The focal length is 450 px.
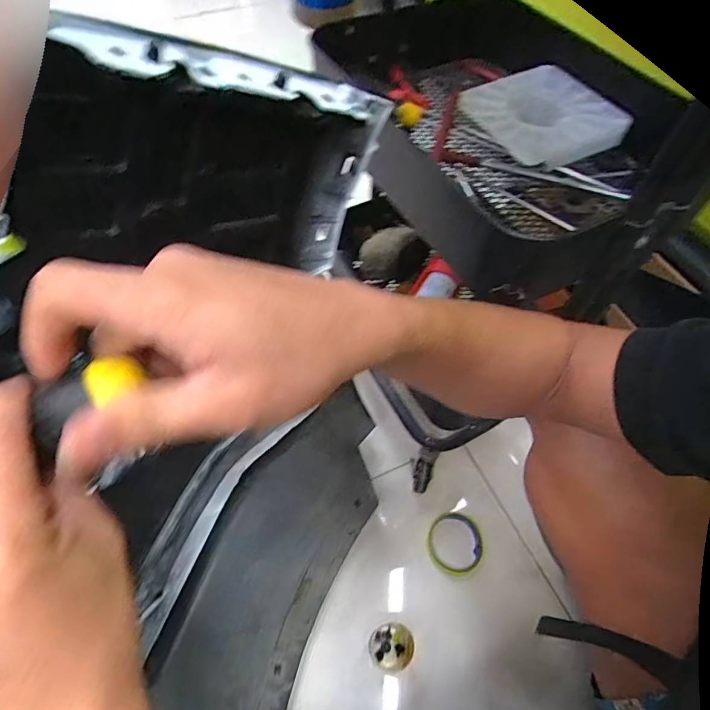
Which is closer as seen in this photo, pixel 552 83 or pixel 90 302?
pixel 90 302

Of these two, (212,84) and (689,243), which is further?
(689,243)

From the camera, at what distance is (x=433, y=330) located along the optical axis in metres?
0.25

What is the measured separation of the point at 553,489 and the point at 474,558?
329 mm

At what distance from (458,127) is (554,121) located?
0.11m

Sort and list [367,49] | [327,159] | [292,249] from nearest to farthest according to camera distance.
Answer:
1. [327,159]
2. [292,249]
3. [367,49]

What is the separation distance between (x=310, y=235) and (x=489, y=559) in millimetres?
551

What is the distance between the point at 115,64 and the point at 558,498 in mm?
467

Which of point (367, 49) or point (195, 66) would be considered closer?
point (195, 66)

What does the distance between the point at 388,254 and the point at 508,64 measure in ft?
1.16

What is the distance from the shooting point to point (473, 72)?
0.65 m

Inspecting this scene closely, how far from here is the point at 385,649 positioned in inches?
24.74

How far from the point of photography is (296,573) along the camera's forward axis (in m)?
0.64

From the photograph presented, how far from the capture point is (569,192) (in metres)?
0.51

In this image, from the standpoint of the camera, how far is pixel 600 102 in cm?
54.2

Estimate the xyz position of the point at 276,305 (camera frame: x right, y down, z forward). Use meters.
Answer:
(-0.033, -0.021, 0.192)

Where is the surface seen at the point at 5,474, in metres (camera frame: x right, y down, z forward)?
(-0.124, 0.043, 0.161)

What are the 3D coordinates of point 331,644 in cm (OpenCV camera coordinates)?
(-3.3, 40.7, 63.8)

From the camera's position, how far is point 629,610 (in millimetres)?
390

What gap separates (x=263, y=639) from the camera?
1.987ft

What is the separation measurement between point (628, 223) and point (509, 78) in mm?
284

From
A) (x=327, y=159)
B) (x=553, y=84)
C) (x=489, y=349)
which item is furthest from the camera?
(x=553, y=84)

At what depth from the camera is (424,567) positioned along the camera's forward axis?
69.1cm
